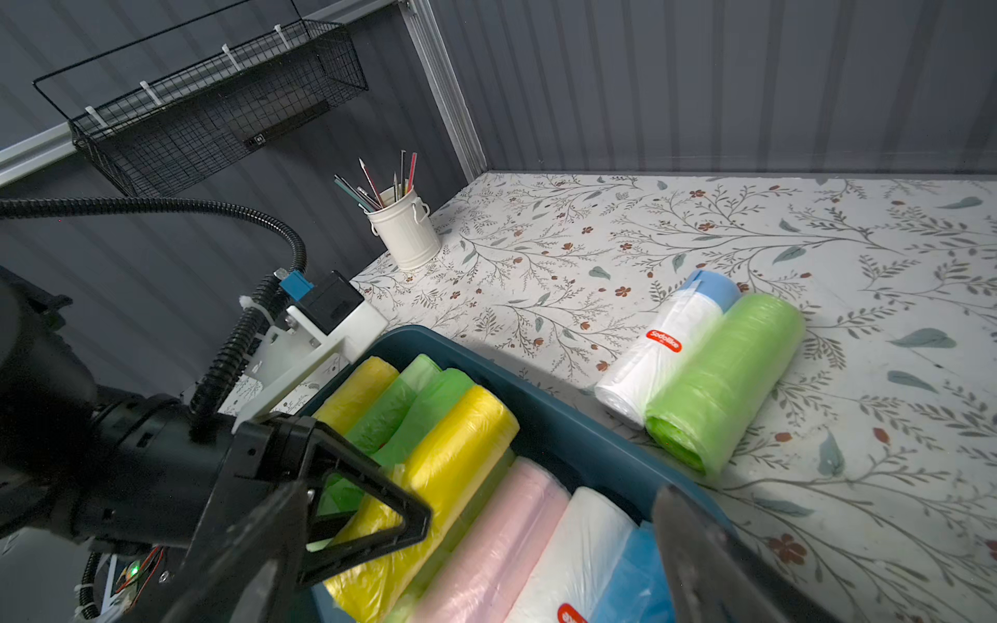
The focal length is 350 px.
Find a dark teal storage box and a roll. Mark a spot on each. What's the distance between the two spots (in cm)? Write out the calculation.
Dark teal storage box: pixel (587, 455), depth ≈ 23.8 cm
Roll: pixel (704, 409), depth ≈ 22.9 cm
Difference across the image ≈ 8.1 cm
Depth difference = 23.8 - 22.9 = 0.9 cm
Distance = √(difference across the image² + depth difference²) = √(8.1² + 0.9²) = 8.1 cm
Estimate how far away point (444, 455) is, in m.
0.21
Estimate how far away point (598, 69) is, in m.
0.55
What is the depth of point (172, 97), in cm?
53.8
